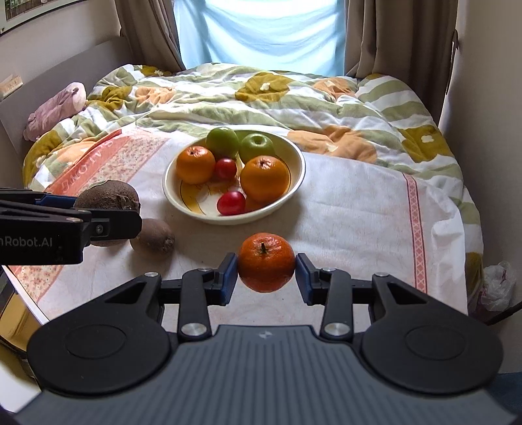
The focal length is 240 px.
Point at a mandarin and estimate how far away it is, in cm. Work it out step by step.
Pixel: (266, 266)
Endpoints: (266, 232), (266, 293)
Apparent size = 293 − 232 = 61 px
Actual size ≈ 3.5 cm
Depth = focal length × actual size / apparent size = 240 × 3.5 / 61 = 13.8 cm
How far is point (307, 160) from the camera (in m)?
0.40
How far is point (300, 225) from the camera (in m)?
0.30
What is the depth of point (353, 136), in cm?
74.7
